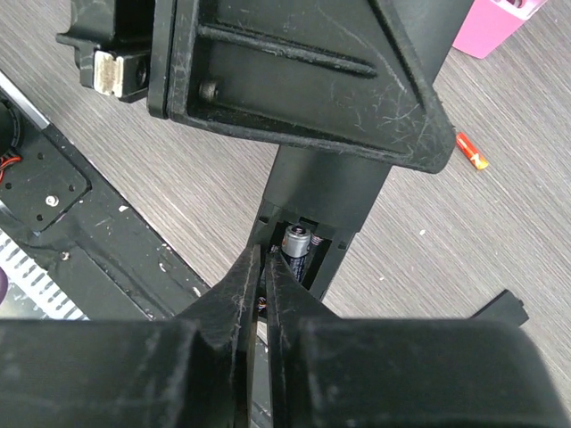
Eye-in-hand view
Operator: Camera-wise, the spot at pixel <416, 370> or the spot at pixel <289, 44>, which is closer?
Robot: the spot at pixel <416, 370>
Operator: Measure how far the spot at pixel <5, 249> and the spot at pixel <260, 79> are from each other. (Unit: inches) No need to be exact.
Robot: 14 inches
Operator: Need to know the nearer one: the spot at pixel <5, 249> or the spot at pixel <260, 79>.
Robot: the spot at pixel <260, 79>
Operator: Need depth of the spot at pixel <74, 128> from the camera. (Unit: inches) No need to be exact.
Robot: 14 inches
